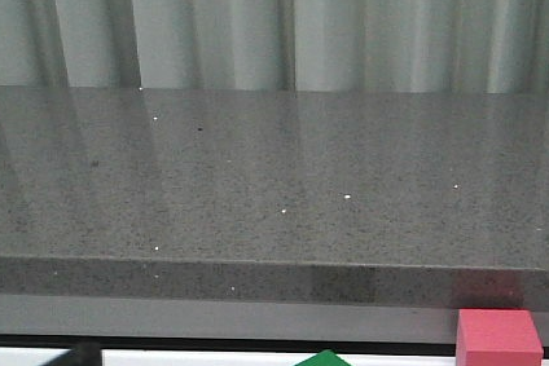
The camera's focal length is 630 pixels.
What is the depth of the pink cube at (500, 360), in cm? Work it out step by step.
Real span ≈ 6.7 cm
Opposite edges: (456, 360), (540, 360)
Span in pixels = 540 − 456 = 84 px
Depth = focal length × real span / span in pixels = 630 × 6.7 / 84 = 50.2 cm
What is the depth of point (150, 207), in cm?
65.5
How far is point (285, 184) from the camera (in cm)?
71.1
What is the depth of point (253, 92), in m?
1.099
